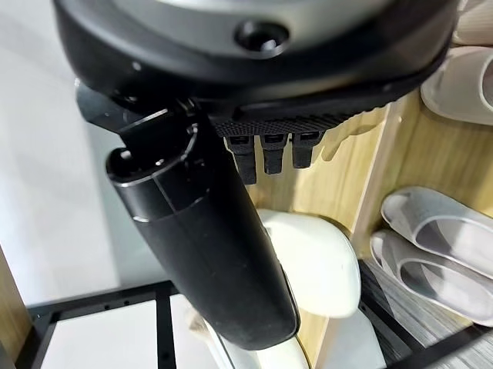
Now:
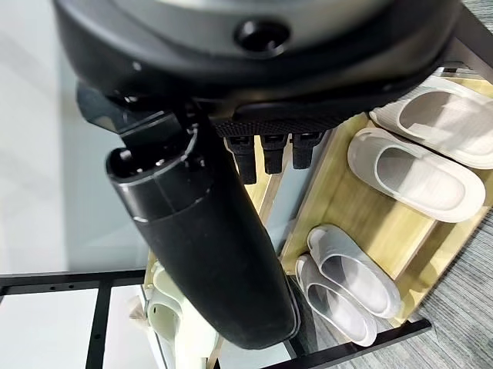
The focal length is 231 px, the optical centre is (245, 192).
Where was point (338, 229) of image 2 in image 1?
[424, 189]
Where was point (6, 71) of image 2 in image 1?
[15, 58]
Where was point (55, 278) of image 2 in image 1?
[108, 296]
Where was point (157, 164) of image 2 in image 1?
on the gripper
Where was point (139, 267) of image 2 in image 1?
hidden
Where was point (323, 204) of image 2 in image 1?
[396, 164]
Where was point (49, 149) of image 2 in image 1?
[78, 147]
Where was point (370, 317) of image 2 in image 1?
out of view
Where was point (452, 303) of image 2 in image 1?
out of view
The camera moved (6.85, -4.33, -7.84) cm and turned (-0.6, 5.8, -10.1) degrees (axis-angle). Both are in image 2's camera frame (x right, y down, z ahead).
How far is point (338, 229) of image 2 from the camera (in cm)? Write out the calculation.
In image 1: (424, 189)
Lens distortion: small
With the camera's turn undone = (424, 189) rotated by (0.6, -5.8, 10.1) degrees = (387, 214)
Disparity in x = 387 − 338 = 49 px
Pixels from centre = 387 − 245 = 142 px
Depth = (focal length × move right − pixels from centre × move ahead) ÷ disparity = (231 × 6.85 − 142 × (-7.84)) ÷ 49 = (1582.35 − (-1113.28)) ÷ 49 = 2695.63 ÷ 49 = 55.0 cm
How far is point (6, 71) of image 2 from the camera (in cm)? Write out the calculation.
In image 1: (15, 58)
Lens distortion: too large to triangulate
Depth by eye ≈ 33.2 cm
